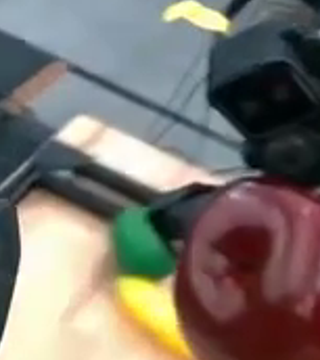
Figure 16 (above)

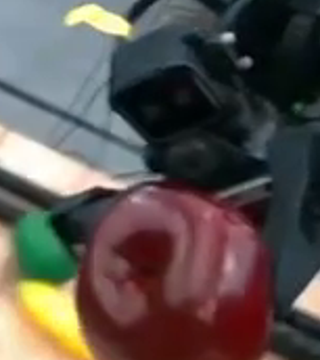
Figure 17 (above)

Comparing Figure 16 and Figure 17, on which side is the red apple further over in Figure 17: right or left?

left

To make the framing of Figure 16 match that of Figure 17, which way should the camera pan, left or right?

right

